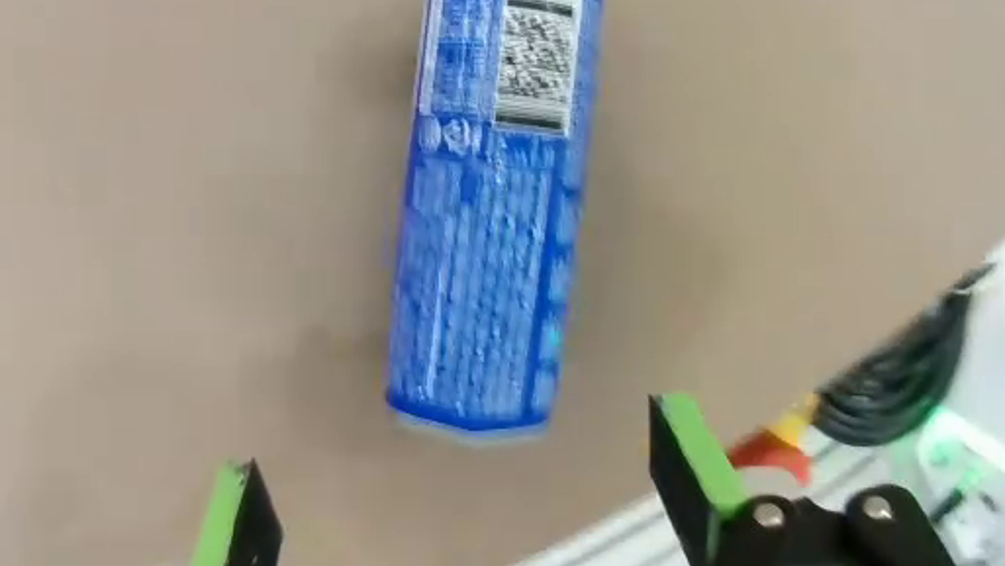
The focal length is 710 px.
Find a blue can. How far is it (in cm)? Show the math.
Location: (494, 196)
Edge pixels: (407, 183), (582, 204)
Apparent size = sqrt((582 - 407)**2 + (204 - 183)**2) = 176 px
Actual size ~ 4.9 cm
Depth = focal length * actual size / apparent size = 710 * 4.9 / 176 = 19.8 cm
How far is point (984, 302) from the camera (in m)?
0.364
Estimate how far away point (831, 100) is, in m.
0.242
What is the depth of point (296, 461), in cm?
23.9
